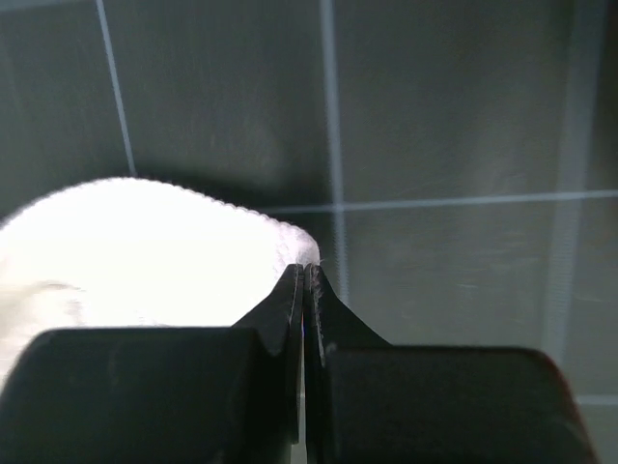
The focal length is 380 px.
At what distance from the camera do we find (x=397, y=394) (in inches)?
1.22

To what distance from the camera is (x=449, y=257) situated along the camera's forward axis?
18.6 centimetres

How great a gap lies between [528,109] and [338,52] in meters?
0.088

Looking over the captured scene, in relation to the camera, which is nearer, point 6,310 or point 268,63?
point 268,63

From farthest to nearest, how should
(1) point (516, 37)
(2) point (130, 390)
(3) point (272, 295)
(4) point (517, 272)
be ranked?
(4) point (517, 272) > (1) point (516, 37) > (3) point (272, 295) > (2) point (130, 390)

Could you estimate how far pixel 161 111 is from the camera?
185 mm

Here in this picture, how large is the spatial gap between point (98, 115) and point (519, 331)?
240 millimetres

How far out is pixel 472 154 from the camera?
17.2 cm

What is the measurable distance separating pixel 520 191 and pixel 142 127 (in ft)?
0.609

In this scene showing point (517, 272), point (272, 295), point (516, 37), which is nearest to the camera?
point (272, 295)

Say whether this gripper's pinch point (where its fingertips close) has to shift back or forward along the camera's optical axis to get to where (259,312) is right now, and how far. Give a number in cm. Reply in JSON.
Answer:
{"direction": "back", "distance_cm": 5.4}

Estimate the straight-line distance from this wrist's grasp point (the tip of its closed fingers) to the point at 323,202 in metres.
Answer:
0.050

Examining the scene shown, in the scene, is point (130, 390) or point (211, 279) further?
point (211, 279)

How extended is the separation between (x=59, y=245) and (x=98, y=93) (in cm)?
8.1

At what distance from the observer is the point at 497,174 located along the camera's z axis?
0.173m

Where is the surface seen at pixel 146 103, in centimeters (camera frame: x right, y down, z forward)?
(-8.1, -6.3, 18.5)

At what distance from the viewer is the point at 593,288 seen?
0.181m

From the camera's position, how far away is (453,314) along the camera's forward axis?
19.4 centimetres

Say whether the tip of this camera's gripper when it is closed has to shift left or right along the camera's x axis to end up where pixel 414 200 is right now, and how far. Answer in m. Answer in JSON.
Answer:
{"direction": "right", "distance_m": 0.053}

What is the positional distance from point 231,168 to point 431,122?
9.8cm

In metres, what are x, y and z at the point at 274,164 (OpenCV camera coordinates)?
(-0.017, -0.033, 0.185)

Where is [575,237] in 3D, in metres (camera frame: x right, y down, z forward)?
(0.125, 0.003, 0.176)

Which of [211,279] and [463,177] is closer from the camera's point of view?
[463,177]

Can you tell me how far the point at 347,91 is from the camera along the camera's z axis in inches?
6.78

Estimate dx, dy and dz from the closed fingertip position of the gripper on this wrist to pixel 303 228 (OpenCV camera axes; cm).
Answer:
(-0.1, -1.9, 4.3)

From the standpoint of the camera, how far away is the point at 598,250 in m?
0.177

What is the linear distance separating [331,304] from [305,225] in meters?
0.092
